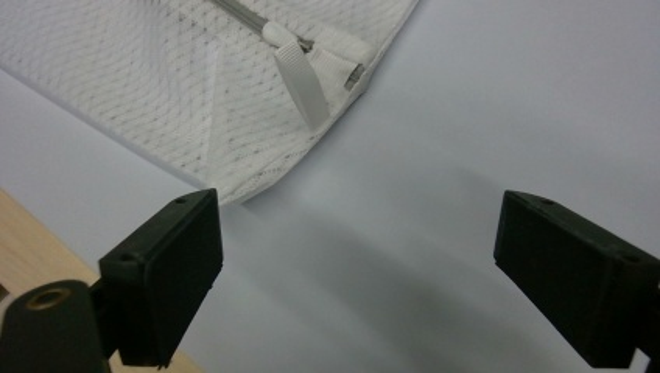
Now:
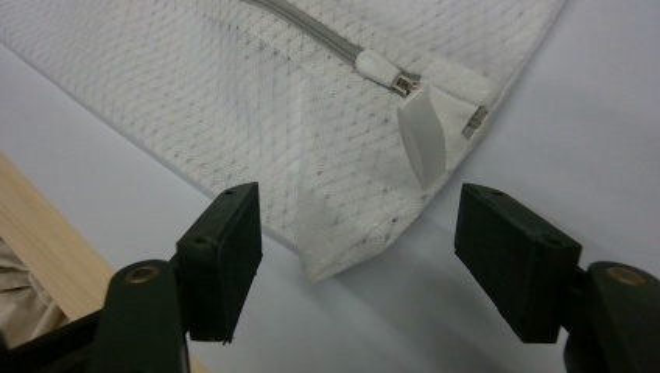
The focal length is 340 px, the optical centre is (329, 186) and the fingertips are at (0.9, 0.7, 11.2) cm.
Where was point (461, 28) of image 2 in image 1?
[349, 4]
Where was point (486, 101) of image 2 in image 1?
[363, 60]
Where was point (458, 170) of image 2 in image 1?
[343, 117]
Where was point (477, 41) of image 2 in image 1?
[360, 13]
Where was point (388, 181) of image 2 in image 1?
[284, 126]
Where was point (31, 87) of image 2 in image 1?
out of view
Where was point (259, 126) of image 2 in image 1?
[178, 87]
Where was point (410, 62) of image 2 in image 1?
[306, 31]
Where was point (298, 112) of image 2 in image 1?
[213, 75]
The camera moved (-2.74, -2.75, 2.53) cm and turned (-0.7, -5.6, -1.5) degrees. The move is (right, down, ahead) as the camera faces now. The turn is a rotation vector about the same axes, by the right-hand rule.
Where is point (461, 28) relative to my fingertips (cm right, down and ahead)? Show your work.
Match in image 1: (349, 4)
Lens distortion: small
Corrected for the turn = (349, 4) rotated by (0.7, 5.6, 1.5) degrees = (388, -2)
Shift in x = 388 - 461 = -73 px
Pixels from centre = 388 - 329 = 59 px
Depth = (focal length * move right - pixels from centre * move ahead) / shift = (340 * (-2.74) - 59 * 2.53) / (-73) = (-931.6 - 149.27) / (-73) = -1080.87 / (-73) = 14.8 cm
Right of the camera = (x - centre x) * depth / focal length = (461 - 329) * 14.8 / 340 = 5.7 cm
Down from the camera = (y - centre y) * depth / focal length = (28 - 186) * 14.8 / 340 = -6.9 cm
From the fingertips = (right, down, depth) - fingertips = (5.7, -6.9, 14.8) - (0.9, 0.7, 11.2) = (4.8, -7.6, 3.6) cm
Would closing now pinch that exact spot? no
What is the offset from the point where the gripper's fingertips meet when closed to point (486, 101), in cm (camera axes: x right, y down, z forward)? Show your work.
Match in image 1: (363, 60)
Lens distortion: small
Corrected for the turn = (363, 60) rotated by (0.7, 5.6, 1.5) degrees = (401, 55)
Shift in x = 401 - 486 = -85 px
Pixels from centre = 401 - 329 = 72 px
Depth = (focal length * move right - pixels from centre * move ahead) / shift = (340 * (-2.74) - 72 * 2.53) / (-85) = (-931.6 - 182.16) / (-85) = -1113.76 / (-85) = 13.1 cm
Right of the camera = (x - centre x) * depth / focal length = (486 - 329) * 13.1 / 340 = 6.0 cm
Down from the camera = (y - centre y) * depth / focal length = (101 - 186) * 13.1 / 340 = -3.3 cm
From the fingertips = (right, down, depth) - fingertips = (6.0, -3.3, 13.1) - (0.9, 0.7, 11.2) = (5.1, -4.0, 1.9) cm
Would closing now pinch that exact spot? no
